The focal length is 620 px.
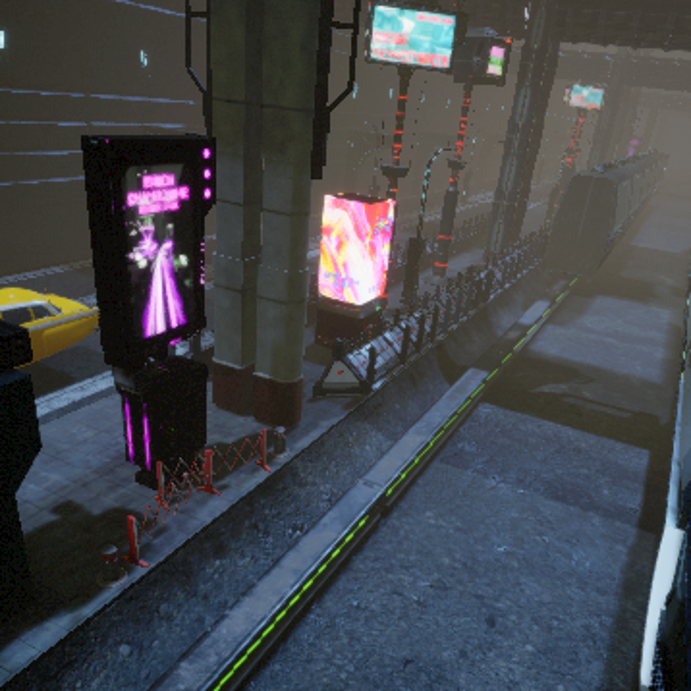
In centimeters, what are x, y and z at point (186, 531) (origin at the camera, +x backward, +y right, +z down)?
(-1044, -273, 325)

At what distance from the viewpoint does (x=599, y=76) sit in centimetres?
5397

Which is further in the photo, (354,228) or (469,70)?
(354,228)

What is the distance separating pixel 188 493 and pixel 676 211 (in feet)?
253

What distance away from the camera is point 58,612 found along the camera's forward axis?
8.56m

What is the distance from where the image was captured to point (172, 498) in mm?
11291

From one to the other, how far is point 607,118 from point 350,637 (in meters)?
55.6

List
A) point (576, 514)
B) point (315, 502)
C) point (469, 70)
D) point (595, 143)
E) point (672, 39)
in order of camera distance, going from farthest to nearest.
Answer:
point (595, 143), point (672, 39), point (469, 70), point (576, 514), point (315, 502)

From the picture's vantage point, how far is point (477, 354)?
22.4 metres

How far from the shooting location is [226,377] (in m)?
14.3

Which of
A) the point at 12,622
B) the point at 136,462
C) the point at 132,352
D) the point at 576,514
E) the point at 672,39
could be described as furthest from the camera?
the point at 672,39

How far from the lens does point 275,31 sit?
37.8ft

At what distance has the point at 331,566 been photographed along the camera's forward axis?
36.6 ft

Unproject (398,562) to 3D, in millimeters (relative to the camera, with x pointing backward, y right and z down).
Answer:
(-11696, 1050, 4313)

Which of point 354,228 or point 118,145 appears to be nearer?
point 118,145

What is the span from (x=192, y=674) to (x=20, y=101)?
20465 mm

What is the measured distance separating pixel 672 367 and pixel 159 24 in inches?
956

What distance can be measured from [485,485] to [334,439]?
3.83m

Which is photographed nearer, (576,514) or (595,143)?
(576,514)

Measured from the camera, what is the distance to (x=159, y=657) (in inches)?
352

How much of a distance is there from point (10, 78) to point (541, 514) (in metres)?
21.3

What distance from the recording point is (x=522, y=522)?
13.3m

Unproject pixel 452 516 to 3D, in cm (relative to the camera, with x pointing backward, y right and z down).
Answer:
(-1328, 239, 384)
